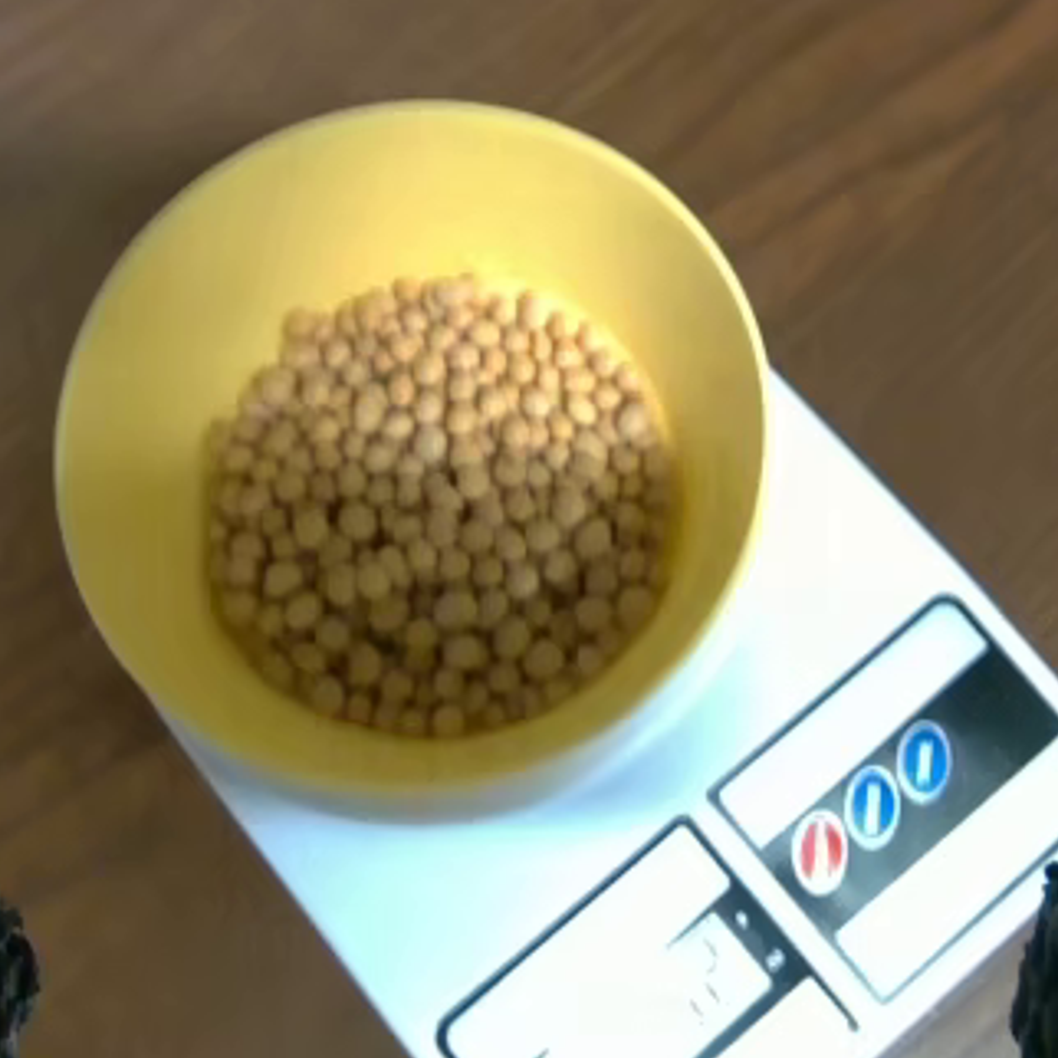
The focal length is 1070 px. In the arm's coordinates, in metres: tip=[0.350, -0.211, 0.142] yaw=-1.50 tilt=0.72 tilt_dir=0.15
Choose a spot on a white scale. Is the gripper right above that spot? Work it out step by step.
White scale: pixel (645, 951)
Where the gripper would land: (566, 902)
Error right in the picture ≈ 0.016 m
Error up in the picture ≈ -0.009 m
Picture right, in the arm's axes = (cos(yaw), sin(yaw)) = (cos(-1.50), sin(-1.50)) = (0.071, -0.997)
Picture up, in the arm's axes = (-sin(yaw), cos(yaw)) = (0.997, 0.071)
Move = error right × picture right + error up × picture up = 0.016 × (0.071, -0.997) + (-0.009) × (0.997, 0.071) = (-0.008, -0.017) m
Goal = tip + move = (0.350, -0.211) + (-0.008, -0.017) = (0.342, -0.228) m
Length of the move = √((-0.008)² + (-0.017)²) = 0.019 m
Lined up (within 0.02 m)? 0.019 < 0.02, so yes
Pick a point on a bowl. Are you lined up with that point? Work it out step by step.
Bowl: pixel (389, 192)
Where the gripper would land: (566, 902)
Error right in the picture ≈ -0.033 m
Error up in the picture ≈ 0.131 m
Picture right, in the arm's axes = (cos(yaw), sin(yaw)) = (cos(-1.50), sin(-1.50)) = (0.071, -0.997)
Picture up, in the arm's axes = (-sin(yaw), cos(yaw)) = (0.997, 0.071)
Move = error right × picture right + error up × picture up = -0.033 × (0.071, -0.997) + 0.131 × (0.997, 0.071) = (0.128, 0.042) m
Goal = tip + move = (0.350, -0.211) + (0.128, 0.042) = (0.478, -0.169) m
Length of the move = √(0.128² + 0.042²) = 0.135 m
Lined up (within 0.02 m)? 0.135 ≥ 0.02, so no
